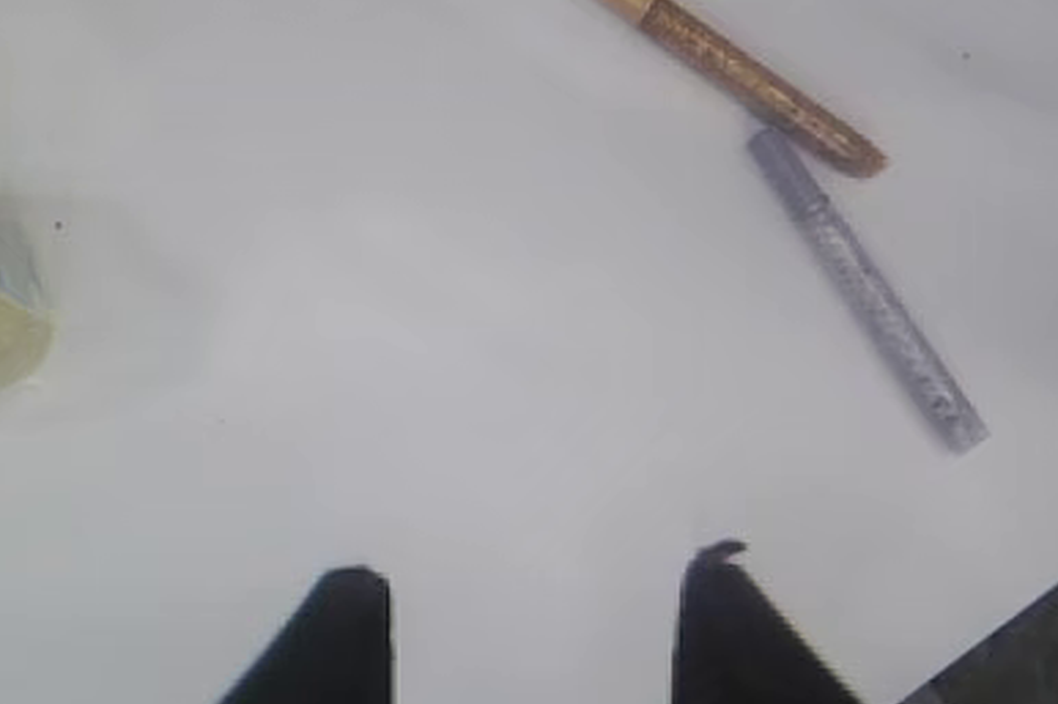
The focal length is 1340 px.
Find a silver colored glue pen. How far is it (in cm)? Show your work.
Pixel: (779, 162)
Endpoints: (759, 135), (972, 445)
Apparent size = sqrt((972 - 759)^2 + (445 - 135)^2) = 376 px
Real size ≈ 12.8 cm
Depth = focal length * real size / apparent size = 1340 * 12.8 / 376 = 45.6 cm
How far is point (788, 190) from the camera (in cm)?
45.7
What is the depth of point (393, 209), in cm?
43.8
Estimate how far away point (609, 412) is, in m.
0.445
